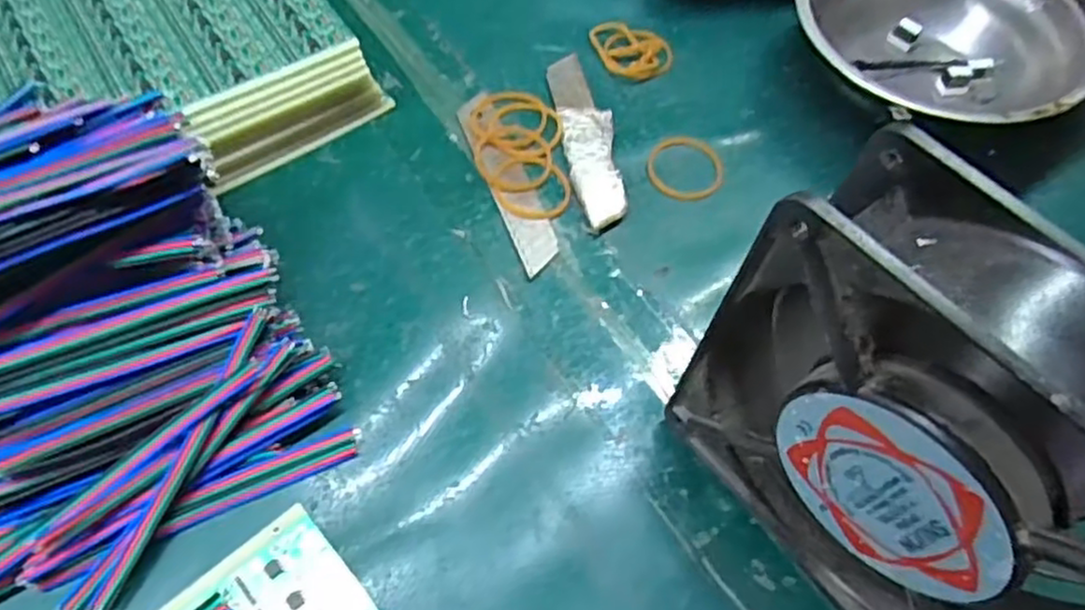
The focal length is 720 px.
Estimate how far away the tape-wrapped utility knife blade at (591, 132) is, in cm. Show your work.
Edge pixels: (569, 55), (609, 226)
Actual span ≈ 7.7 cm
Span in the image = √((609 - 569)² + (226 - 55)²) = 176 px
Depth = focal length · actual span / span in the image = 720 · 7.7 / 176 = 31.5 cm
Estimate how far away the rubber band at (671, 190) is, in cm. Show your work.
Edge pixels: (646, 168), (724, 168)
Actual span ≈ 3.4 cm
Span in the image = 724 - 646 = 78 px
Depth = focal length · actual span / span in the image = 720 · 3.4 / 78 = 31.4 cm
